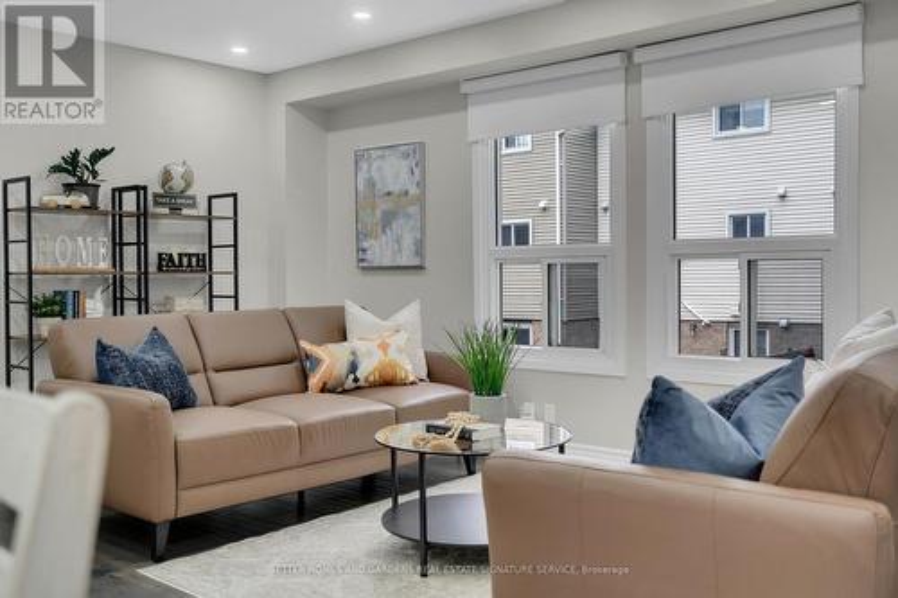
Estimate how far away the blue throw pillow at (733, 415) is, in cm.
190.4
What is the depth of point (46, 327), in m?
4.637
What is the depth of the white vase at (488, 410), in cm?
357.8
